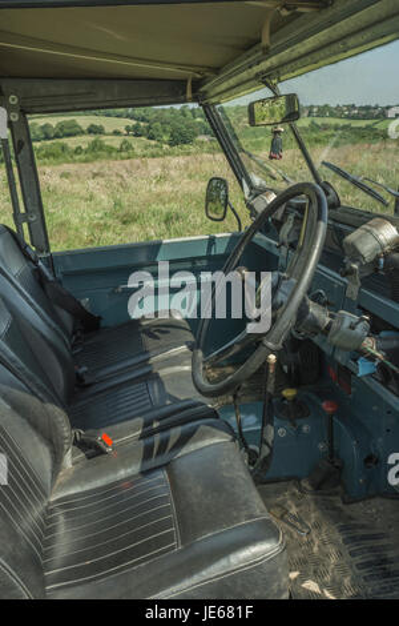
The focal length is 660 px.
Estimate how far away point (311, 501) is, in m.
1.79
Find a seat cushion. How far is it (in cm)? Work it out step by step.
Location: (164, 524)
Edges: (47, 526), (273, 524)
Size in the image = √((273 − 47)² + (526 − 524)²) = 226 px
Real size ≈ 43.0 cm
Depth = focal length × real size / size in the image = 660 × 43.0 / 226 = 125.6 cm
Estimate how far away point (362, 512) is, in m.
1.74
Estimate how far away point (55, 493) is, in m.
1.40
